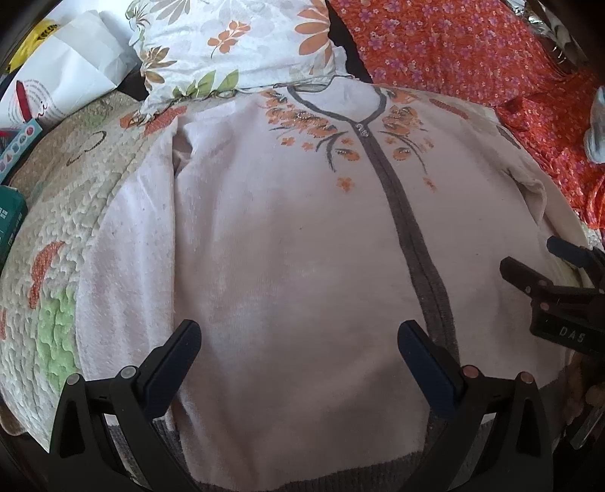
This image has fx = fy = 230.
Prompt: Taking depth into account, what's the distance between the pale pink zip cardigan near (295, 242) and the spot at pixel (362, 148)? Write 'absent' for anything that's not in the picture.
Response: 13.7 cm

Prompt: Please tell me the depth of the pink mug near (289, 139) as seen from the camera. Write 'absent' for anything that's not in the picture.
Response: absent

